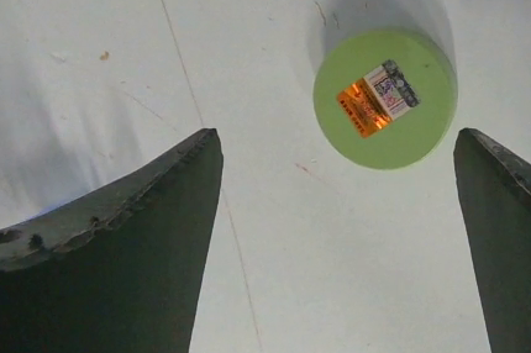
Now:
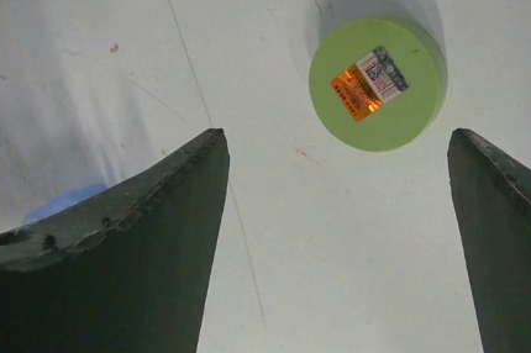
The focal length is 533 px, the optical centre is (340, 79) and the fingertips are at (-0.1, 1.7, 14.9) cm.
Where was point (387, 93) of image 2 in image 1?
[397, 109]
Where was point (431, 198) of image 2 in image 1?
[439, 217]
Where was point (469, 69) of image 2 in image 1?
[480, 83]
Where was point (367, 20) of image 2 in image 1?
[375, 32]
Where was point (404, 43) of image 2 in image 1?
[415, 57]
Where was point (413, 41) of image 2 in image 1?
[424, 55]
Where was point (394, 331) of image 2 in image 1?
out of view
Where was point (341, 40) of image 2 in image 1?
[348, 52]
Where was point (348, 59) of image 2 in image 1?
[356, 73]
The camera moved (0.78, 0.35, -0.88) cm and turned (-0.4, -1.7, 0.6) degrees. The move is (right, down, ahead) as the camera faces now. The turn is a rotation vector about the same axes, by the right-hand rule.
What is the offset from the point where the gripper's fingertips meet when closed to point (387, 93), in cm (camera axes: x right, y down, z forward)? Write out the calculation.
In image 1: (397, 109)
Lens distortion: small
Without the rotation = (397, 109) rotated by (0.4, 1.7, -0.6) degrees = (413, 105)
Parallax in x = 413 − 387 = 26 px
Pixels from centre = 413 − 340 = 73 px
Depth = (focal length × move right − pixels from centre × move ahead) ÷ parallax = (533 × 0.78 − 73 × (-0.88)) ÷ 26 = (415.74 − (-64.24)) ÷ 26 = 479.98 ÷ 26 = 18.5 cm
Right of the camera = (x − centre x) × depth ÷ focal length = (387 − 340) × 18.5 ÷ 533 = 1.6 cm
Down from the camera = (y − centre y) × depth ÷ focal length = (93 − 79) × 18.5 ÷ 533 = 0.5 cm
From the fingertips = (right, down, depth) − fingertips = (1.6, 0.5, 18.5) − (-0.1, 1.7, 14.9) = (1.7, -1.2, 3.6) cm
Between the fingers? no
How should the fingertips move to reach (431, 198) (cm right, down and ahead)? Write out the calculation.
In image 1: (439, 217)
Lens distortion: small
Without the rotation = (439, 217) rotated by (0.4, 1.7, -0.6) degrees = (457, 213)
Parallax in x = 457 − 431 = 26 px
Pixels from centre = 457 − 340 = 117 px
Depth = (focal length × move right − pixels from centre × move ahead) ÷ parallax = (533 × 0.78 − 117 × (-0.88)) ÷ 26 = (415.74 − (-102.96)) ÷ 26 = 518.7 ÷ 26 = 20.0 cm
Right of the camera = (x − centre x) × depth ÷ focal length = (431 − 340) × 20.0 ÷ 533 = 3.4 cm
Down from the camera = (y − centre y) × depth ÷ focal length = (198 − 79) × 20.0 ÷ 533 = 4.5 cm
From the fingertips = (right, down, depth) − fingertips = (3.4, 4.5, 20.0) − (-0.1, 1.7, 14.9) = (3.5, 2.8, 5.1) cm
Between the fingers? no
